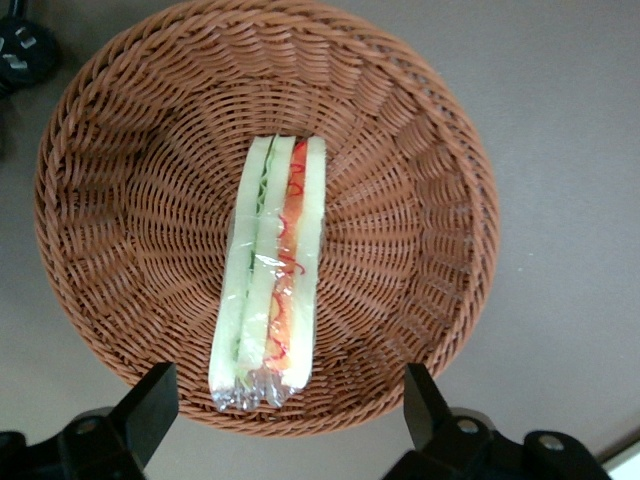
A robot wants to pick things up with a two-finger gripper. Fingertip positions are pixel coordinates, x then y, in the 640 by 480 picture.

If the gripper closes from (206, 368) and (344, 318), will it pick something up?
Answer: Yes

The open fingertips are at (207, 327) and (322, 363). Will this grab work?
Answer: Yes

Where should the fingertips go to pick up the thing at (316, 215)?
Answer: [[200, 296], [339, 341]]

